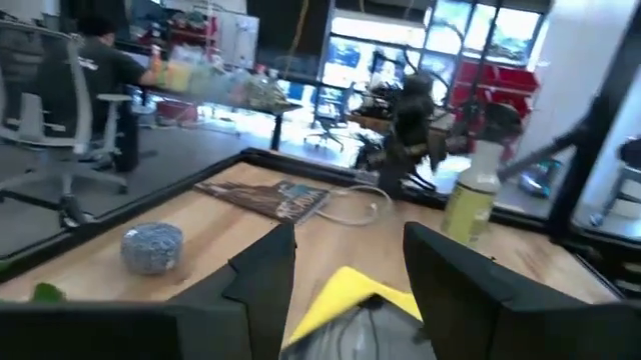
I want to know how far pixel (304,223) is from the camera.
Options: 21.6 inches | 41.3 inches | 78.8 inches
21.6 inches

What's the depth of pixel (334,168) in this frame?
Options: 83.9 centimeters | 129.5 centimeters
83.9 centimeters

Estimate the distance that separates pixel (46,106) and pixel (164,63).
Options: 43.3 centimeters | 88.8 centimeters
88.8 centimeters

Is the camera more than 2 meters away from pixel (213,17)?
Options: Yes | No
Yes

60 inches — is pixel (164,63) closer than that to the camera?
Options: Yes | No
No

